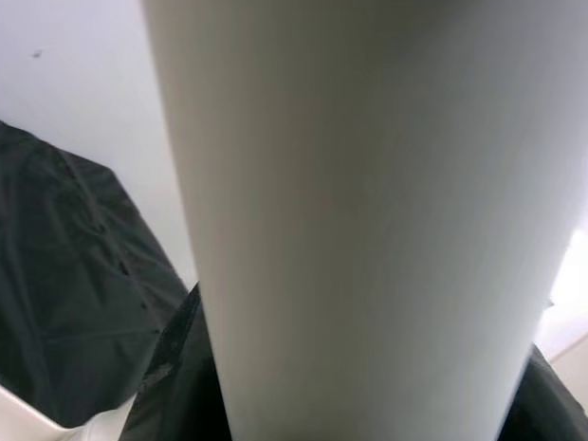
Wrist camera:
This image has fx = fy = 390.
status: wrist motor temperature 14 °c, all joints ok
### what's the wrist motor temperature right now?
the wrist motor is at 14 °c.

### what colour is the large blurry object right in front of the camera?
it's a pale grey.

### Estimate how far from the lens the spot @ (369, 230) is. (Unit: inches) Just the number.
1.9

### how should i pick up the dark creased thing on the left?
pinch a fold gently

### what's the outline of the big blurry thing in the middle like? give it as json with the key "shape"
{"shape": "tapered, narrower at the bottom"}

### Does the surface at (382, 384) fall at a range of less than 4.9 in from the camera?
yes

